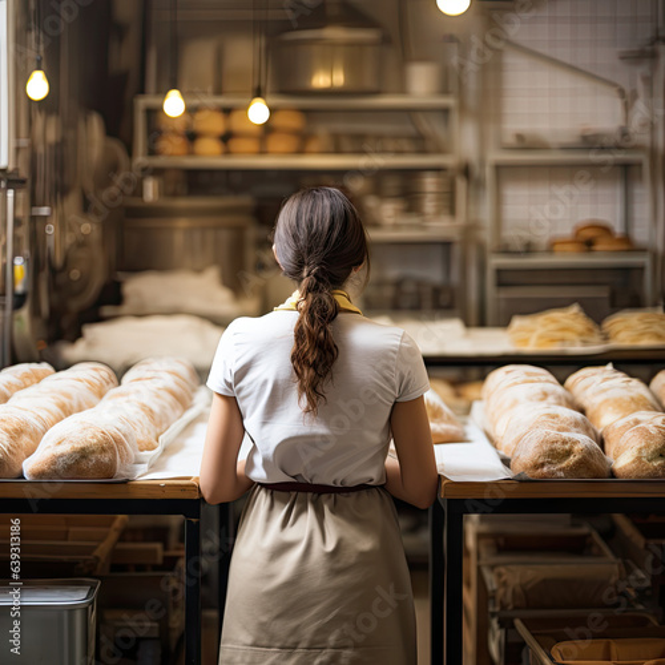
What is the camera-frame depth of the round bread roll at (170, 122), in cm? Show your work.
Edge pixels: (155, 122), (190, 122)
Physical size across the line of sight ≈ 17.8 cm
Size in the image = 190 − 155 = 35 px
Focal length ≈ 850 px
Distance = focal length × physical size / size in the image = 850 × 17.8 / 35 = 432.3 cm
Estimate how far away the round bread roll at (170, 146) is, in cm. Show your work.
Edge pixels: (155, 144), (188, 144)
Physical size across the line of sight ≈ 17.3 cm
Size in the image = 188 − 155 = 33 px
Distance = focal length × physical size / size in the image = 850 × 17.3 / 33 = 445.6 cm
